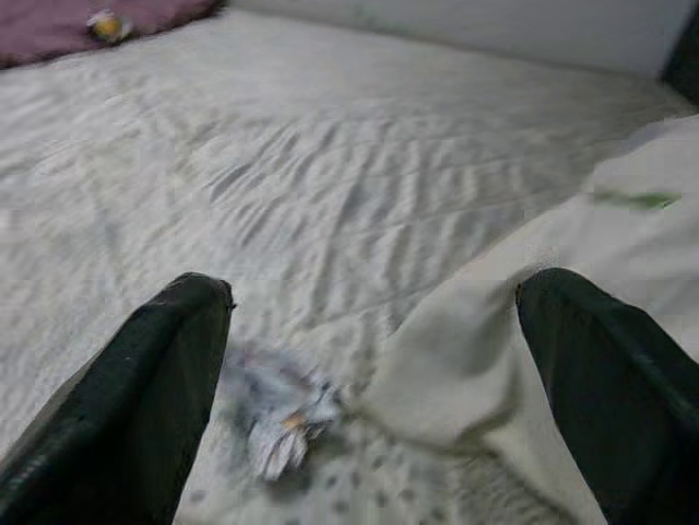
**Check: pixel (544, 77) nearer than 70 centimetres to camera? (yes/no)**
No

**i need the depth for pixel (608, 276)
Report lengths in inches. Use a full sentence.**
Pixel (608, 276) lies at roughly 9.1 inches from the camera.

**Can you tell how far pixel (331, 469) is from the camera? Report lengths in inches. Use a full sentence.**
From the lens, pixel (331, 469) is about 10.1 inches away.

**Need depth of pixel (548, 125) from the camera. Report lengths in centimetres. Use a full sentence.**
From where the picture was taken, pixel (548, 125) is about 80.2 centimetres away.

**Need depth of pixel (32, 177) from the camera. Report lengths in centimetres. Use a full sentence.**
The z-distance from the camera to pixel (32, 177) is 47.4 centimetres.

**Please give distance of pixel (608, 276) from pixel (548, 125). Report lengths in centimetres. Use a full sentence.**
The straight-line distance between pixel (608, 276) and pixel (548, 125) is 66.4 centimetres.

